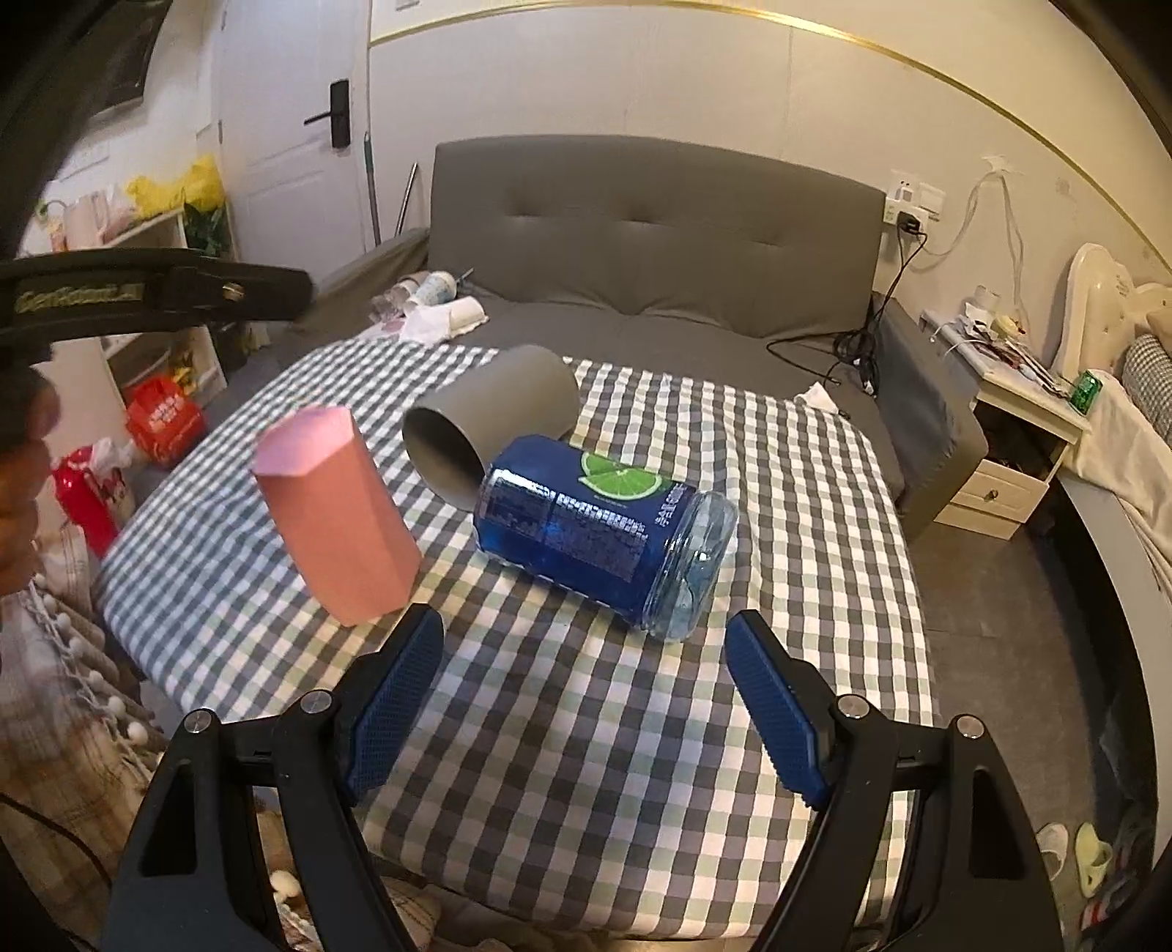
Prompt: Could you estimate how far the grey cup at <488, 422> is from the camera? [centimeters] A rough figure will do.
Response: 23

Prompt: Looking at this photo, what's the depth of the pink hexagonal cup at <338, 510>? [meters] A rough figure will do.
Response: 0.17

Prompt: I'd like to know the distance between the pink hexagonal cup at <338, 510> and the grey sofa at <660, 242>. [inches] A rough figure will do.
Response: 40

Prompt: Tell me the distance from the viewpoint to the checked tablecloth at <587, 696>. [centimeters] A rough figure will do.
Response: 19

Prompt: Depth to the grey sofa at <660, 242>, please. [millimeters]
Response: 939

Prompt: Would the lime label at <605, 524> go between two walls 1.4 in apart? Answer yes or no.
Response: No.

